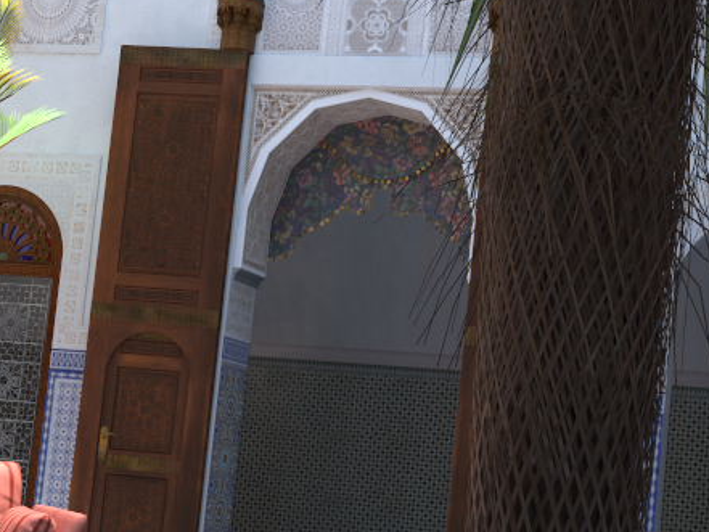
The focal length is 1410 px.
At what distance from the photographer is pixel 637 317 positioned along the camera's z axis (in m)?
0.99

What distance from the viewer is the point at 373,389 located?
8256 millimetres

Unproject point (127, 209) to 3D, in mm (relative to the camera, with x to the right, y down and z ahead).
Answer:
(-964, -235, 6234)

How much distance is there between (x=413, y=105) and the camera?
236 inches

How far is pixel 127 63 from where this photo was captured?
20.8ft

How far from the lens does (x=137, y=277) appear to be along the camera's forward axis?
20.2 ft

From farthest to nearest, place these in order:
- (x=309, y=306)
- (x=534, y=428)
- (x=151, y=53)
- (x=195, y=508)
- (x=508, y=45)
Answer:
(x=309, y=306), (x=151, y=53), (x=195, y=508), (x=508, y=45), (x=534, y=428)

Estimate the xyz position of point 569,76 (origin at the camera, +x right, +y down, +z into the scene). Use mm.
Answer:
(153, -134, 998)

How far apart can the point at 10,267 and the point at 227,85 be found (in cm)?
130

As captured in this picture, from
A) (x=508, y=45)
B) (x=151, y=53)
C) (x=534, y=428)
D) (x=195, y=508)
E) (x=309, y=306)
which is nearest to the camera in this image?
(x=534, y=428)

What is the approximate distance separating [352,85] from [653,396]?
518 cm

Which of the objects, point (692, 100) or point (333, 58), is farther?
point (333, 58)

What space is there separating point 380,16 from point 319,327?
108 inches

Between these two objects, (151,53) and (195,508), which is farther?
(151,53)

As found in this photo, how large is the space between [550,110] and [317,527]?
292 inches

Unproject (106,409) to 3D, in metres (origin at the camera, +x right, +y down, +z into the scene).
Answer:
(-1.05, 0.61, 6.12)

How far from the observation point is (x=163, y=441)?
6.03 meters

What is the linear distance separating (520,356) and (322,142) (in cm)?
547

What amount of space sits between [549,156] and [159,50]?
5.47 metres

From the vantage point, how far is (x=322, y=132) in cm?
636

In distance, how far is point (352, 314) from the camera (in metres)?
8.39

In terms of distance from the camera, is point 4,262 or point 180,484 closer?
point 180,484

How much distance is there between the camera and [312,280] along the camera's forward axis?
8512 mm
